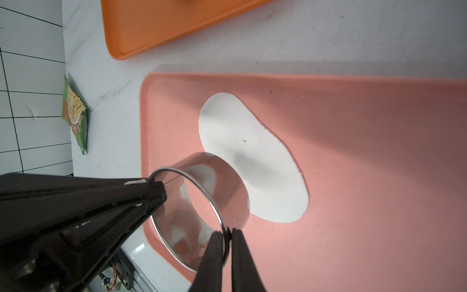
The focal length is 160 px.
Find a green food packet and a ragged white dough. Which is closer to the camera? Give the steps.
Green food packet: at (73, 108), depth ≈ 41.2 cm
Ragged white dough: at (234, 136), depth ≈ 17.9 cm
Depths: 17.9 < 41.2
Closer to the camera: ragged white dough
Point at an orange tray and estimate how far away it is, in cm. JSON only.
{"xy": [141, 23], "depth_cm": 23.7}
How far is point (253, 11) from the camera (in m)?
0.152
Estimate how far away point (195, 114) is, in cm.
20.6
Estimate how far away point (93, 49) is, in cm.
33.5
